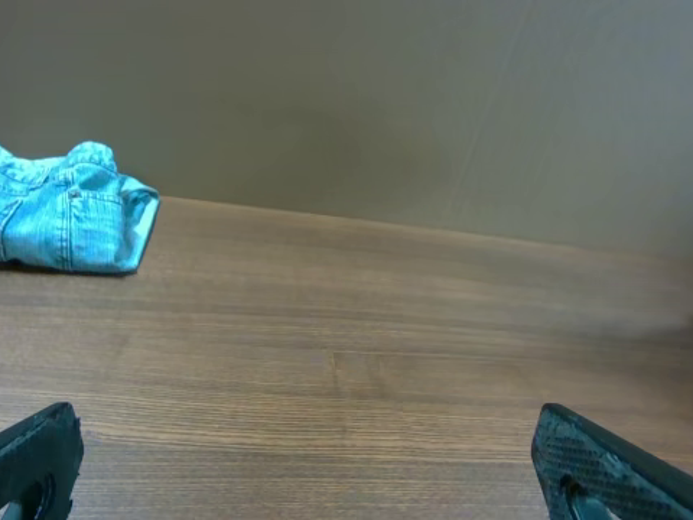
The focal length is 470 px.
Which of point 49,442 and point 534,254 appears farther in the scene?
point 534,254

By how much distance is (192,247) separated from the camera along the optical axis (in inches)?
19.07

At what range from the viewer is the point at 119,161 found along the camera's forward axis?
1.797 ft

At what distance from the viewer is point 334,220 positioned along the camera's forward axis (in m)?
0.617

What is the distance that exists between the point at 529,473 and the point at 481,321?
0.579 feet

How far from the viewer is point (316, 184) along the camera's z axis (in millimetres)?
604

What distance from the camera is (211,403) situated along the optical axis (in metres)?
0.312

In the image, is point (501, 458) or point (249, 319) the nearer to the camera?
point (501, 458)

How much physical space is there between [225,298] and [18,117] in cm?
34.1

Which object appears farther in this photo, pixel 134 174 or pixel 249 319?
pixel 134 174

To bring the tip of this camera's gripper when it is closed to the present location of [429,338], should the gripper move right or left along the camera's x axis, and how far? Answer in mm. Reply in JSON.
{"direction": "right", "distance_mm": 83}

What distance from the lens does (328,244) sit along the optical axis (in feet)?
1.812

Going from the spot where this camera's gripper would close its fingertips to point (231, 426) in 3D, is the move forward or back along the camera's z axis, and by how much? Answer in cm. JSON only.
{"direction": "forward", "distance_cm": 20.4}

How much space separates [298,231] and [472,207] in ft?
0.821

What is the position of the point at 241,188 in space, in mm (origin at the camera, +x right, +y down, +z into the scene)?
(-134, -91, 591)

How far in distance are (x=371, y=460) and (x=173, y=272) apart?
254 millimetres

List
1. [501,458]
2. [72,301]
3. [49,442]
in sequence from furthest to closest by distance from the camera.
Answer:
1. [72,301]
2. [501,458]
3. [49,442]

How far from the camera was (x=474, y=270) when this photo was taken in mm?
574

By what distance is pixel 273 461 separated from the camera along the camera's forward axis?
28.5 cm

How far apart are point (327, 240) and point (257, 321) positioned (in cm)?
18.6

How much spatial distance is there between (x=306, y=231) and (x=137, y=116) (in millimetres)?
238

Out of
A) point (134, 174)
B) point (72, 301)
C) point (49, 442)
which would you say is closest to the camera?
point (49, 442)

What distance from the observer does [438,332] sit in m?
0.445

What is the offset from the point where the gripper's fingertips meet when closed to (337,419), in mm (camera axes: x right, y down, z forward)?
(1, 77, 231)

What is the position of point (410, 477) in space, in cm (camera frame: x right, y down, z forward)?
(4.0, 13.7, 29.9)

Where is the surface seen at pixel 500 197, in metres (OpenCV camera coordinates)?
(0.207, -0.085, 0.653)

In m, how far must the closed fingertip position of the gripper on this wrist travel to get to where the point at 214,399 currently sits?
0.244
